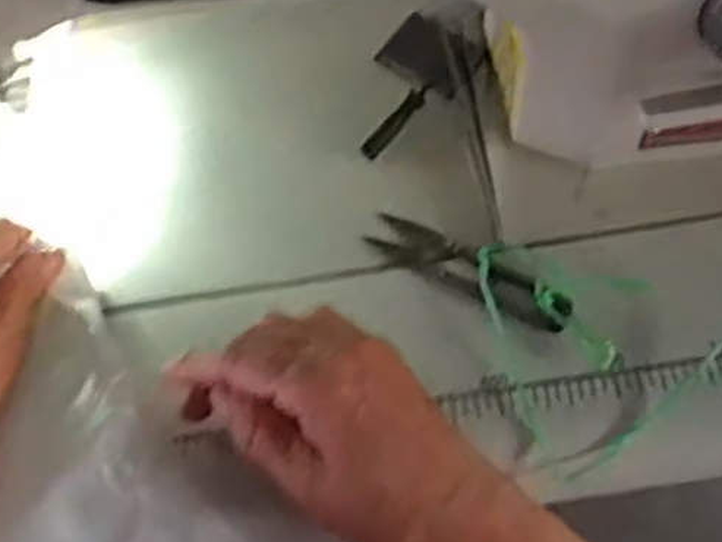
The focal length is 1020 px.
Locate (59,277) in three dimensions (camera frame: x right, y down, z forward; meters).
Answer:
(-0.135, 0.003, 0.451)

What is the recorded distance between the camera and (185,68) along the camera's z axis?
0.53 m

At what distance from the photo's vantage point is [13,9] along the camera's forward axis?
354 mm

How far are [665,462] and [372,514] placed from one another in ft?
0.44

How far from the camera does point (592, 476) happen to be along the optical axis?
424 millimetres

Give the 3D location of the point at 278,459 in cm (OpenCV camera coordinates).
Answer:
(-3.1, 7.1, 38.5)

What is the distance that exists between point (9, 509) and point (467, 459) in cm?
19.1

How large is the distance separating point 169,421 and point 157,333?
0.05 meters

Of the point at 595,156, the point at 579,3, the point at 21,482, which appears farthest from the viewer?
the point at 595,156

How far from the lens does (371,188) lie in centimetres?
47.9

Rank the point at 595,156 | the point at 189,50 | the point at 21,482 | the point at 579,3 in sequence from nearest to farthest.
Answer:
1. the point at 579,3
2. the point at 21,482
3. the point at 595,156
4. the point at 189,50

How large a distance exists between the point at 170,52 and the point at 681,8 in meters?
0.26

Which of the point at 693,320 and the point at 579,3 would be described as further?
the point at 693,320

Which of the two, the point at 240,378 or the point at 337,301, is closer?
the point at 240,378

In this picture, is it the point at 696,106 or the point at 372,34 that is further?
the point at 372,34

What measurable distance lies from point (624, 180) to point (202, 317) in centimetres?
20.3

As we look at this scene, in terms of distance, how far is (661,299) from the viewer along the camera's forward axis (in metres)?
0.44

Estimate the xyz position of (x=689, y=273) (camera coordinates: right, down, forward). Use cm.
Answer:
(14.1, 0.1, 44.3)

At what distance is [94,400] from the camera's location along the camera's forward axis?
1.354ft

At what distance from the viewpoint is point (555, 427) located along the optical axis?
1.408 feet

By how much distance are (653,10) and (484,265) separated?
0.13 meters

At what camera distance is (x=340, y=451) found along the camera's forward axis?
374mm

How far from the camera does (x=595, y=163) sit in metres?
0.48
